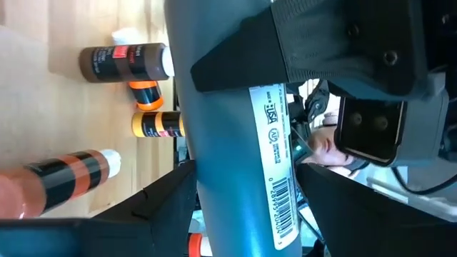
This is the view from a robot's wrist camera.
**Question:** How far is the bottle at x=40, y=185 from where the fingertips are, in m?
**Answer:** 0.133 m.

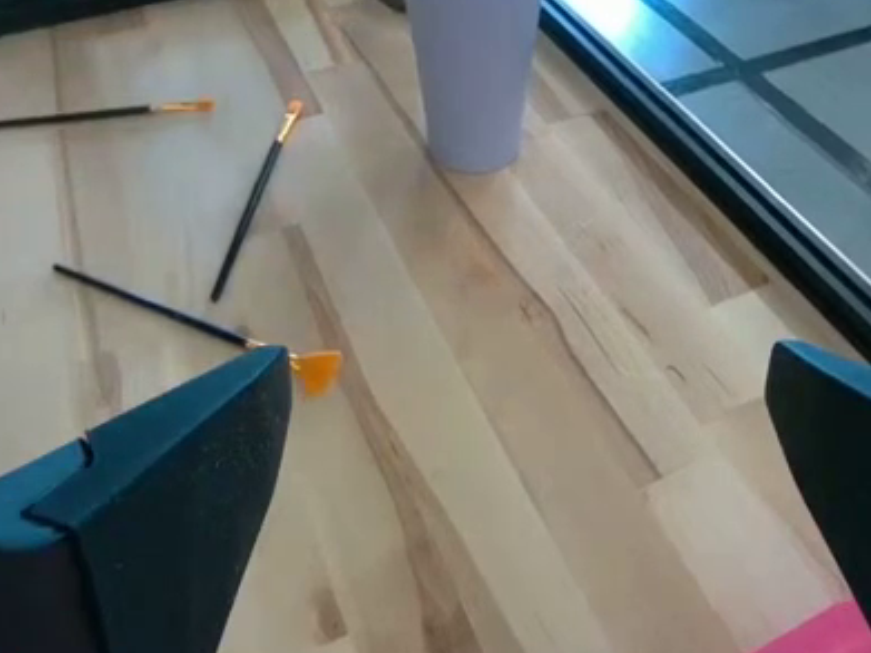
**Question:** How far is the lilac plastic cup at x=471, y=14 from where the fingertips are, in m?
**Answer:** 0.292 m.

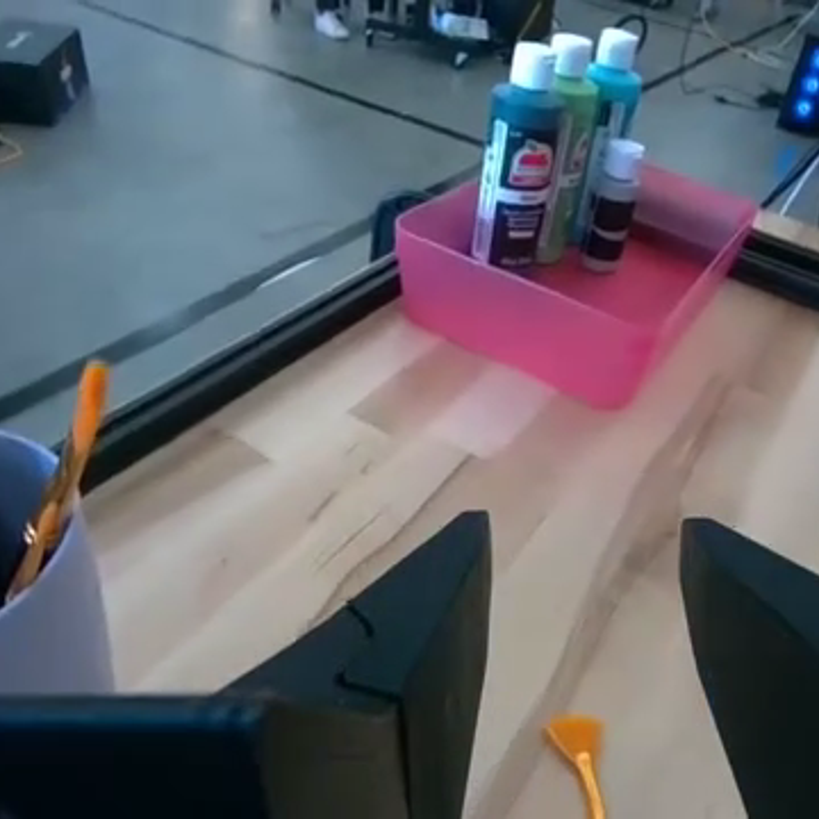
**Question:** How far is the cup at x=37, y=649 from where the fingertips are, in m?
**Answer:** 0.143 m.

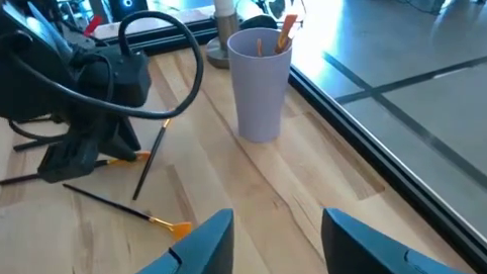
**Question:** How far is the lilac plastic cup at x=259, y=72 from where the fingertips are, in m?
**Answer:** 0.289 m.

